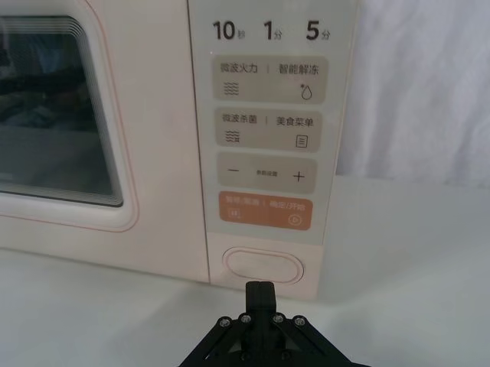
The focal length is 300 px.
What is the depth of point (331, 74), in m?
0.14
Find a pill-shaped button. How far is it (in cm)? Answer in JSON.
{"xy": [265, 267], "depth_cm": 21.4}
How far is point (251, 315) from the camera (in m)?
0.14
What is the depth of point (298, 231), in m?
0.19
